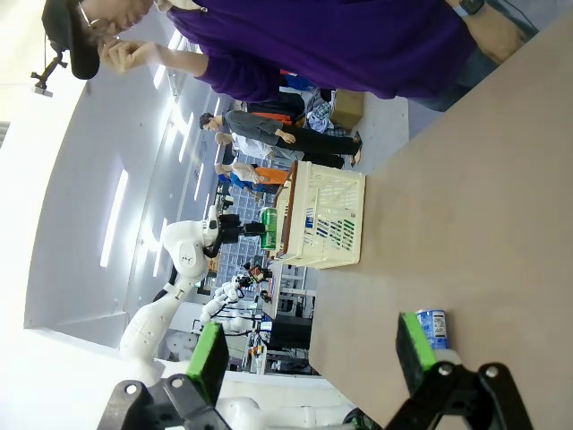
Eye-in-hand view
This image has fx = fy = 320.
| viewer distance to pixel [325, 297] | 1058 mm. |
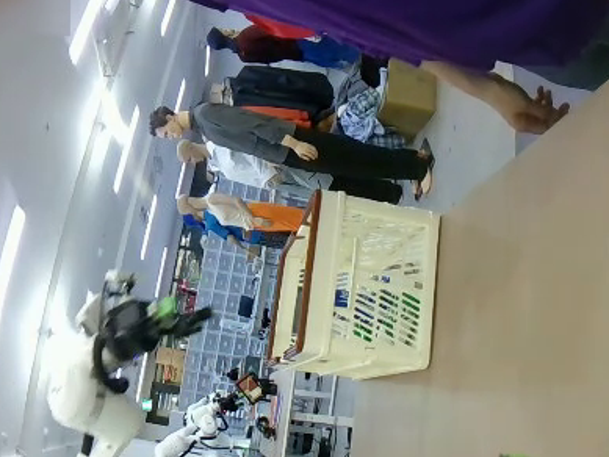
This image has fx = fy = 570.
| viewer distance to pixel [387, 428] | 933 mm. |
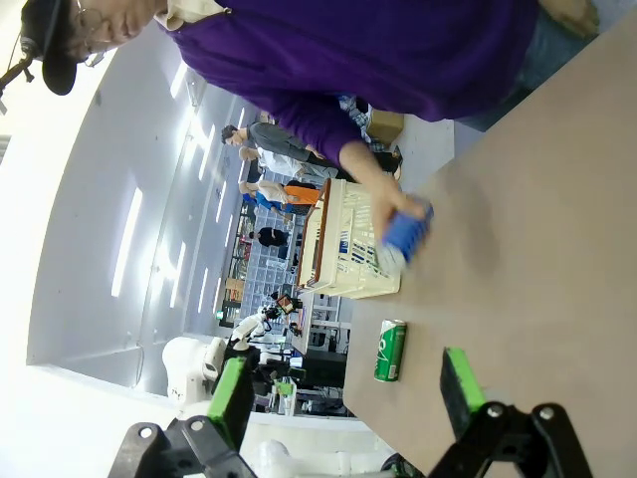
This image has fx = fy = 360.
| viewer distance to pixel [132, 261] | 3552 mm. |
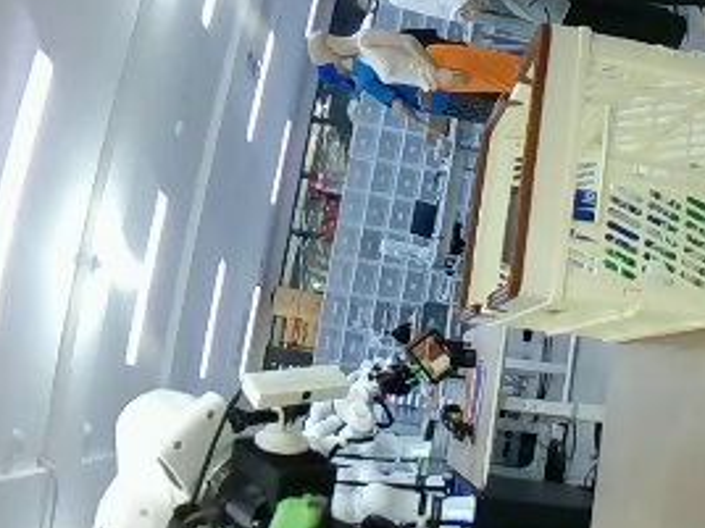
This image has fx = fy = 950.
| viewer distance to pixel [632, 405] | 1041 mm. |
